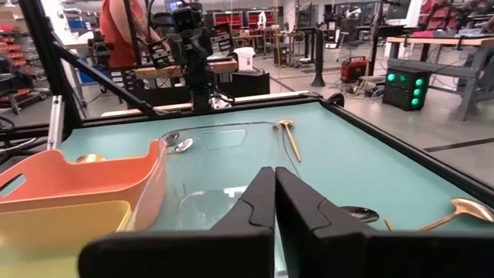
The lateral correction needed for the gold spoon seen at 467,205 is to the right.
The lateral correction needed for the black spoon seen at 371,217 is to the right.
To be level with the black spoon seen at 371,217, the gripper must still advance 14.6 cm.
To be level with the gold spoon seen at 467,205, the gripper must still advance 16.7 cm.
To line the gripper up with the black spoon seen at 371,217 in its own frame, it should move 13.6 cm to the right and 13.5 cm down.
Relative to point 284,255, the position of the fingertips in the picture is higher.
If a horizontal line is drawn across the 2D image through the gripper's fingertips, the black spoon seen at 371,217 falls below it.
